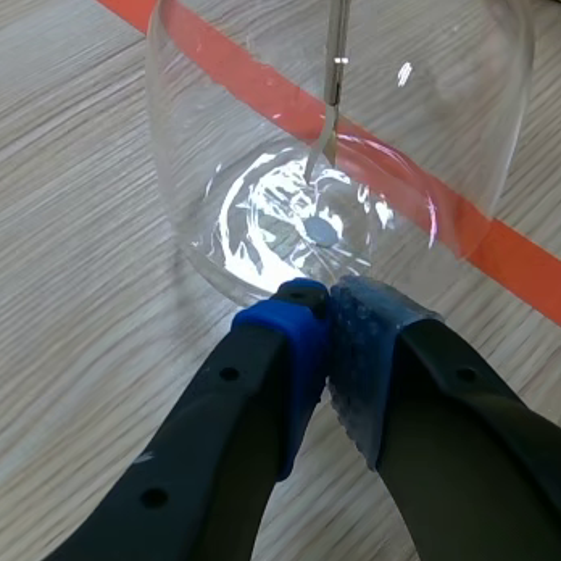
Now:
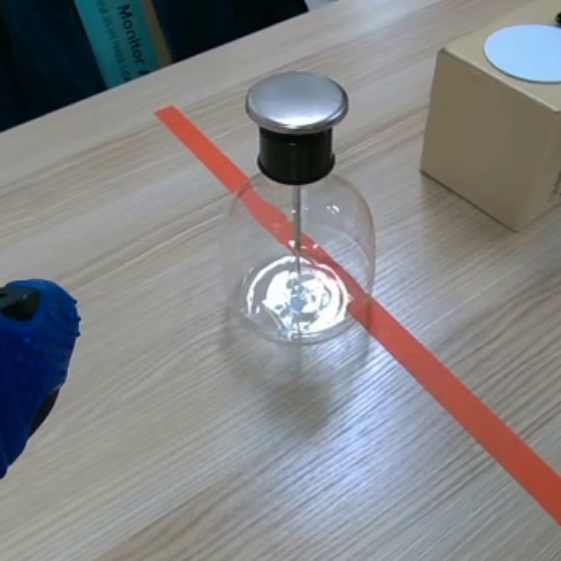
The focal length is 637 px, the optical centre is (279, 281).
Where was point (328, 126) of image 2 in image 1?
out of view
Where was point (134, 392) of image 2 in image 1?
out of view
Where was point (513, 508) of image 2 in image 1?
out of view
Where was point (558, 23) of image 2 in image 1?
out of view
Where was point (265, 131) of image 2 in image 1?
out of view
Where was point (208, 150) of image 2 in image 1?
out of view
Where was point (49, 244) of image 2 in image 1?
out of view
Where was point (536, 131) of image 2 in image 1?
out of view
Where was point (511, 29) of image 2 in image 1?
out of view
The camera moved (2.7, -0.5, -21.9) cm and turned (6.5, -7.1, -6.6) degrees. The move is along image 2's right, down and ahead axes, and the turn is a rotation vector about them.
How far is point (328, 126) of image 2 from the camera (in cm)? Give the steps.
Match in image 1: out of view, so can't triangulate
Estimated depth ~ 29.3 cm
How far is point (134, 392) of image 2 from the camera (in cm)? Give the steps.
Match in image 1: out of view, so can't triangulate
Estimated depth ~ 37.7 cm
